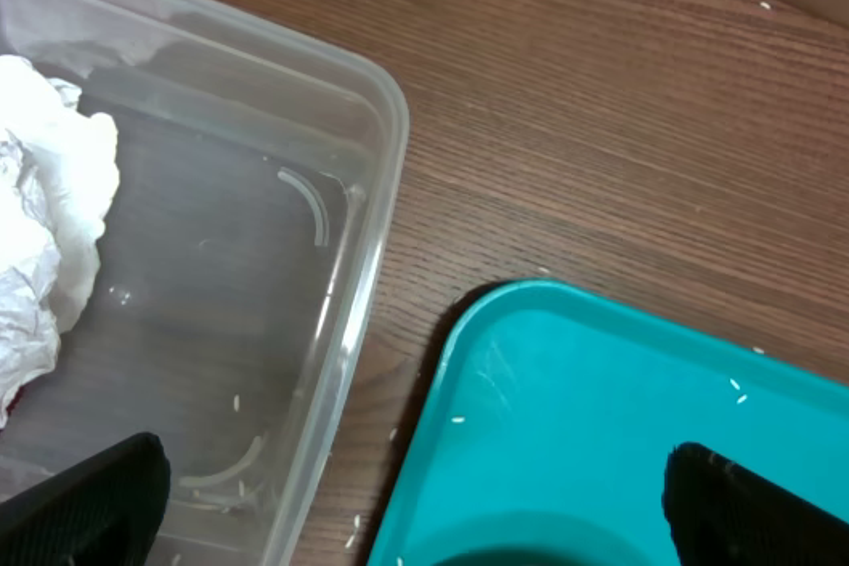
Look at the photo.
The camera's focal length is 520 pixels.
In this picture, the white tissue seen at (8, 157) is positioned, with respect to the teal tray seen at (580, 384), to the left.
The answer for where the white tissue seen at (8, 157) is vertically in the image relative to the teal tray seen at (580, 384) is up.
